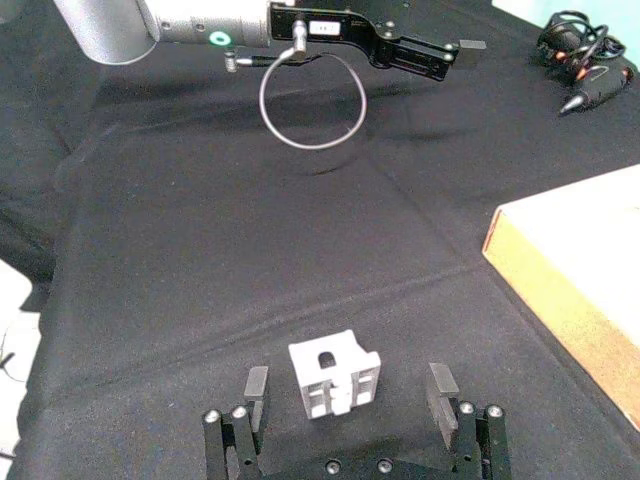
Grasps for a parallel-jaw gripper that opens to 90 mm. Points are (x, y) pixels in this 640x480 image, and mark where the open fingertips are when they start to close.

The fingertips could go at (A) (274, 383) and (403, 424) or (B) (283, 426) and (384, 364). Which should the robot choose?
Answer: B

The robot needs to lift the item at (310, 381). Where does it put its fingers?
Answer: [[264, 451], [401, 349]]

